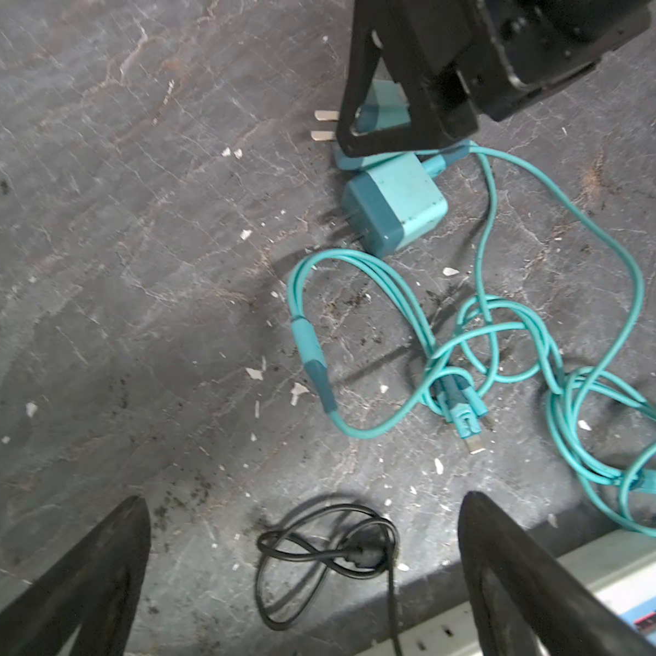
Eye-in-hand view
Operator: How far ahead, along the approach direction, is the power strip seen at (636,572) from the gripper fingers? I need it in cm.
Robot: About 2.9cm.
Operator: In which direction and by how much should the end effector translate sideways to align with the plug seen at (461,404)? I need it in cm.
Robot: Best guess: 7.7cm right.
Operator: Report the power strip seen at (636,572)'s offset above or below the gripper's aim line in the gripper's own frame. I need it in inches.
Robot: Move 2.9in down.
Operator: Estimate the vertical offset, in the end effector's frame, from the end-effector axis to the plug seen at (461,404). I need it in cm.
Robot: Move 3.0cm down.
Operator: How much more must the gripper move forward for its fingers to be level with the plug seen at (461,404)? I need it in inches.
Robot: Approximately 3.1in.
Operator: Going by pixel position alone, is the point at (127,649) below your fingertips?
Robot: Yes.
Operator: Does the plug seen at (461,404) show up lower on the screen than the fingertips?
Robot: No.
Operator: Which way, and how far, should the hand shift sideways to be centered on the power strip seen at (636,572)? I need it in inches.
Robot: Around 5.5in right.
